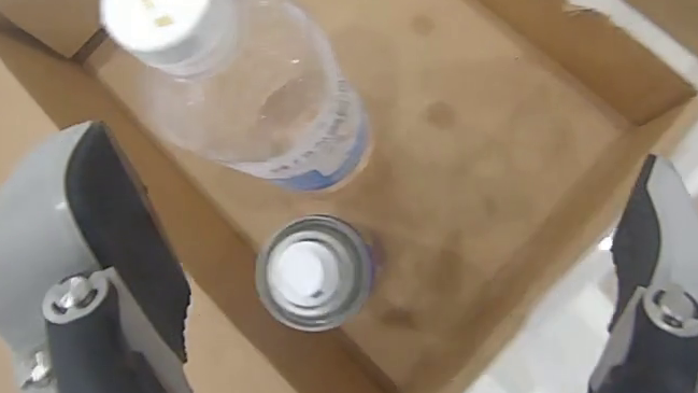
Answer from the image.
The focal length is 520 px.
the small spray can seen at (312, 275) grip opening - 45 mm
